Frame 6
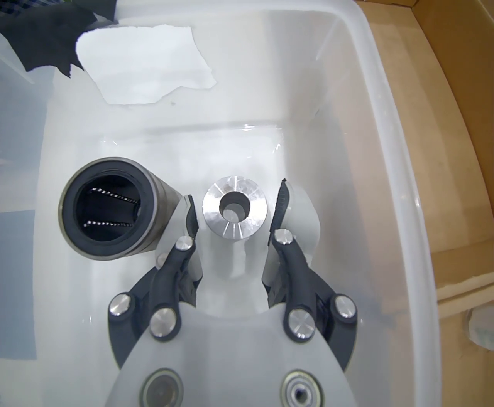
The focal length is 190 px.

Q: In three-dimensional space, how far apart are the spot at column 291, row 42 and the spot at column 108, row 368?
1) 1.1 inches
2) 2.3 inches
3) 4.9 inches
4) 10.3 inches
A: 4)
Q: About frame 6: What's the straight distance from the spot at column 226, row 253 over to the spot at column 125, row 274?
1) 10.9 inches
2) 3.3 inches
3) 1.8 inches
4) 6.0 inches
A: 2)
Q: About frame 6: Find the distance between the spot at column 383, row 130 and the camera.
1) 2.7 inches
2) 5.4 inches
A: 1)
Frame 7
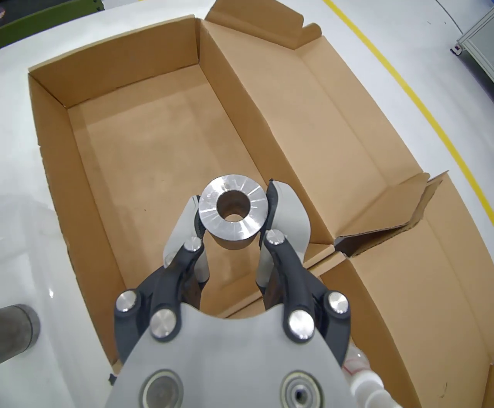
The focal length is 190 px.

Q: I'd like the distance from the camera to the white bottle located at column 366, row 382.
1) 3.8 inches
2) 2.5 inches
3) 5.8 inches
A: 1)
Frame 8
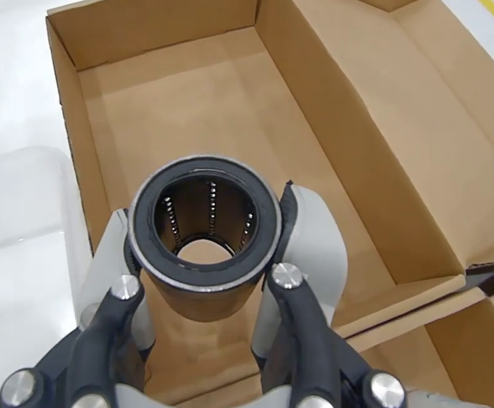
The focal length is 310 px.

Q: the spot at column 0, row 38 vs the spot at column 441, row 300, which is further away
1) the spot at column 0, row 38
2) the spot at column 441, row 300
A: 1)
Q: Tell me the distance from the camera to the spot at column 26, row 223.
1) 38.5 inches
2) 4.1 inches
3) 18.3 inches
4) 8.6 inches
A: 4)
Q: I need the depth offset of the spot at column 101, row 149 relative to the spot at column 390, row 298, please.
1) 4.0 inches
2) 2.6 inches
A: 2)
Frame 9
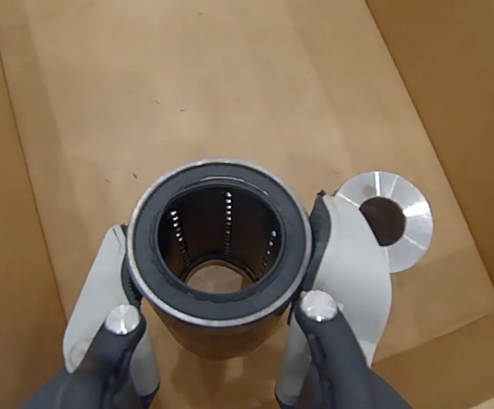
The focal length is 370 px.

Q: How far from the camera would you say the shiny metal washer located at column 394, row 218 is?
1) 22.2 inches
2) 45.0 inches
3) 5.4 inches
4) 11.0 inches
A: 3)
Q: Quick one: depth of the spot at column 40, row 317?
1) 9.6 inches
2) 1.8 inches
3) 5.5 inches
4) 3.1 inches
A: 3)
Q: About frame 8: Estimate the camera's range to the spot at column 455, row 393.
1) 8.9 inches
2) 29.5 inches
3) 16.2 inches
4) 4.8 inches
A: 1)
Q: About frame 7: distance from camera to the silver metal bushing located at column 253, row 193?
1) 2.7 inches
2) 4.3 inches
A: 2)
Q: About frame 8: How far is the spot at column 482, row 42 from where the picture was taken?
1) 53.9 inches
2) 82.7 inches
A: 1)
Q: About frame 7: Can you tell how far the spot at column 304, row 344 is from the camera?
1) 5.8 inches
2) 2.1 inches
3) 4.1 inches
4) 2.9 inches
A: 2)
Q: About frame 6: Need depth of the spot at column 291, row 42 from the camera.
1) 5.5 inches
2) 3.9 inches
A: 2)
